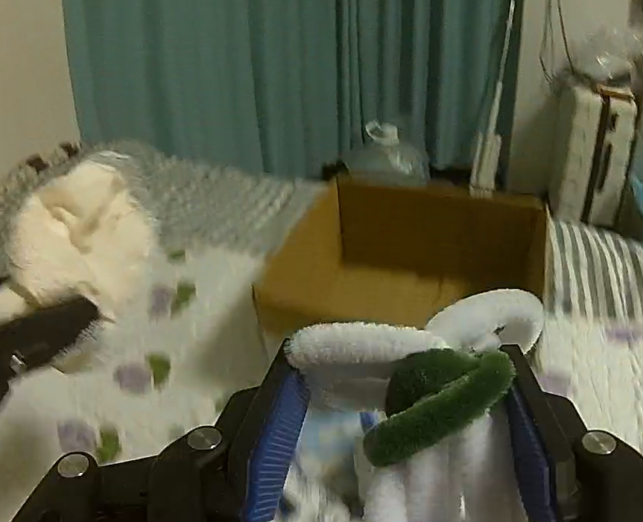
Prompt: Looking at this photo, what's the depth of the spot at pixel (65,100) in centimetres? No need to be exact.
Response: 86 cm

Prompt: From this vantage point, how far off is the spot at pixel (91,109) in centimetres? No need to be exact.
Response: 96 cm

Prompt: Estimate how far from the lens the spot at pixel (218,68) is. I need it in centimetres. No need to be exact.
Response: 141 cm

Prompt: I'd like to know the distance between the spot at pixel (227,368) and the spot at pixel (280,6). I need it in centimetres. No need to be exact.
Response: 162 cm

Prompt: From where this photo was taken, how far away is the spot at pixel (280,6) in centimetres? No need to be exact.
Response: 162 cm

Prompt: So how far away from us is the spot at pixel (227,368) in this picture in centimetres? No need to be exact.
Response: 43 cm

Prompt: What's the camera depth reading for the spot at pixel (436,182) in centimetres? No need to be exact.
Response: 223 cm

Prompt: How far from the camera would you say the spot at pixel (477,226) is in centimetres? No need to be exact.
Response: 44 cm

